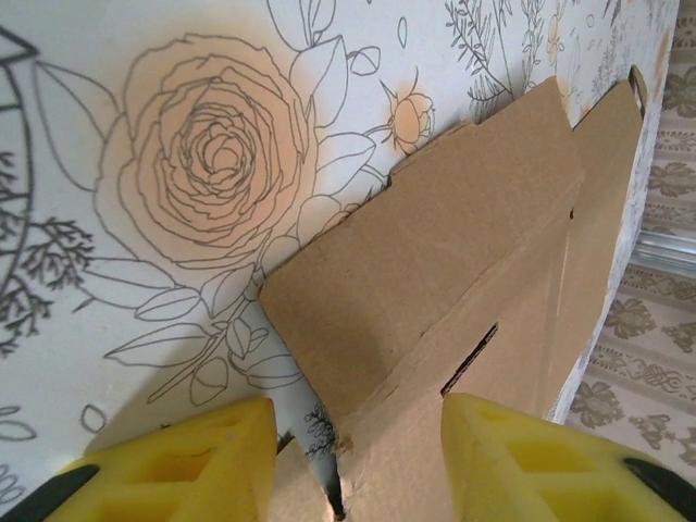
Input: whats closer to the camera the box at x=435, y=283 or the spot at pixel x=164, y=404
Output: The spot at pixel x=164, y=404, I think.
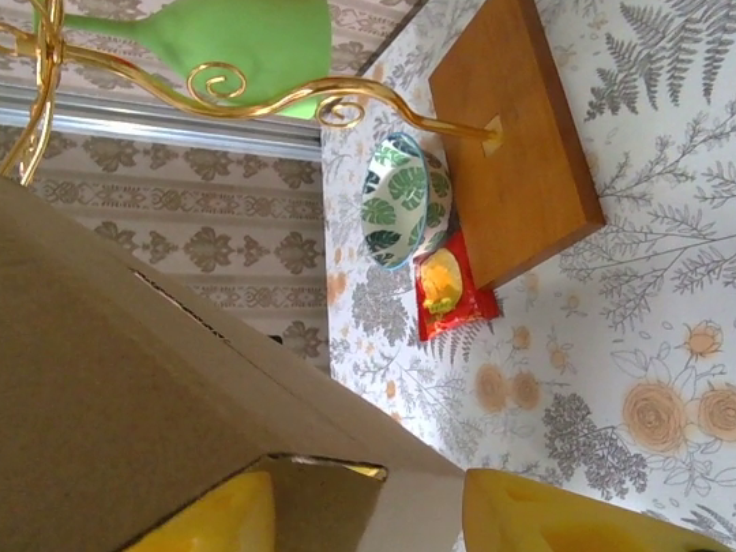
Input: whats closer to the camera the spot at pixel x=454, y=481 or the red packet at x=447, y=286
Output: The spot at pixel x=454, y=481, I think.
